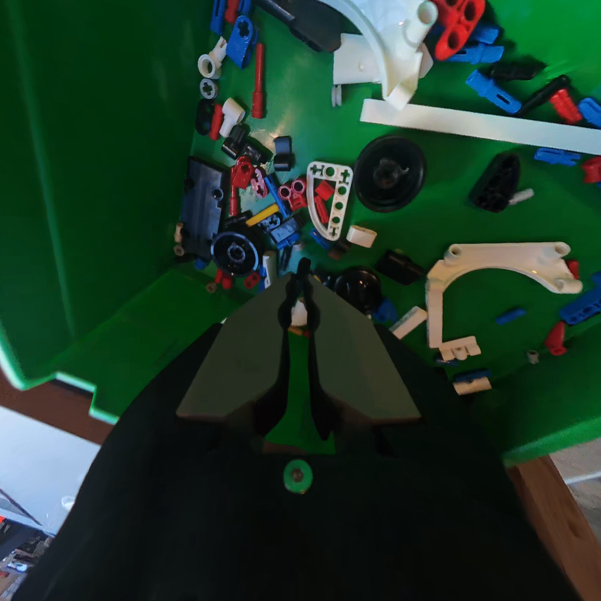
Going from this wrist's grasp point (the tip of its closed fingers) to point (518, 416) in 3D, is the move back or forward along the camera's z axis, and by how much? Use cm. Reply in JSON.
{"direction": "forward", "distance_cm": 2.4}

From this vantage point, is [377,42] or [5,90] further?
[377,42]

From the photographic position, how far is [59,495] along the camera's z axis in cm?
42.9

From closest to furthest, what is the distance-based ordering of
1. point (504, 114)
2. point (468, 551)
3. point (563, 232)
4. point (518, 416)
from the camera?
point (468, 551)
point (504, 114)
point (563, 232)
point (518, 416)

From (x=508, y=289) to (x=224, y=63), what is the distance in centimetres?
19.5

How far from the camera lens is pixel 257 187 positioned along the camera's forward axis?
0.141 metres

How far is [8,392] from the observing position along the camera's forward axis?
0.748ft

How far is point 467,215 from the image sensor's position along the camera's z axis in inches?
5.28

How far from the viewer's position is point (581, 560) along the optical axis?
1.536ft

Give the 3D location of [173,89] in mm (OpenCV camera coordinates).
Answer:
(-54, -90, 108)

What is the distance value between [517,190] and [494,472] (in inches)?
5.20

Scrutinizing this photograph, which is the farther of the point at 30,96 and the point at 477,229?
the point at 477,229

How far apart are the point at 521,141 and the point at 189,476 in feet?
0.549

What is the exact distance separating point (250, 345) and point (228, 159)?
0.358 ft

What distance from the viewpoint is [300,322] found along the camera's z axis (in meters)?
0.186

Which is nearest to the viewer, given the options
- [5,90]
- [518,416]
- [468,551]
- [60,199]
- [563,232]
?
[468,551]

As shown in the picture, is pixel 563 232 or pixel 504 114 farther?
pixel 563 232

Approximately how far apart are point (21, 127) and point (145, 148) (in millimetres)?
46

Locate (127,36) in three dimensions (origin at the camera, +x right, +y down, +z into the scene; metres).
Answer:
(-0.056, -0.085, 0.082)

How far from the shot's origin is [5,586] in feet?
12.190

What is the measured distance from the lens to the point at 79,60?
0.073m

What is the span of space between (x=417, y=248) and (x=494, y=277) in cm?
5.0

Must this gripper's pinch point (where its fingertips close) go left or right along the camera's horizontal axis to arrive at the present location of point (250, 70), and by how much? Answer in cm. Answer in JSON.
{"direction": "left", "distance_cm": 2.3}

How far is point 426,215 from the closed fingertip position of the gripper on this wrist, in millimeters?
77

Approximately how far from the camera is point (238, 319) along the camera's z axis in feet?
0.319

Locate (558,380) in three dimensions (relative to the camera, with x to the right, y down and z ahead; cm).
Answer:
(16.7, 5.2, 16.3)

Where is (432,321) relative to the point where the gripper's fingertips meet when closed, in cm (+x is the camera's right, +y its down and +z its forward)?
(8.7, 2.9, 1.5)
